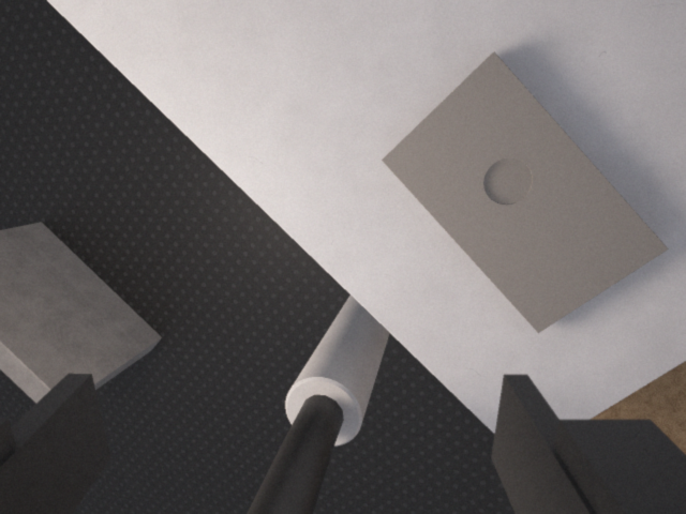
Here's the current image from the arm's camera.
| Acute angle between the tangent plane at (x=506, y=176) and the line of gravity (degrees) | 90 degrees |
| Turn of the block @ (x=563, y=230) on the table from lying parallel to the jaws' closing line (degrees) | 46 degrees |
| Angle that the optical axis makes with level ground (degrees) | 69 degrees |
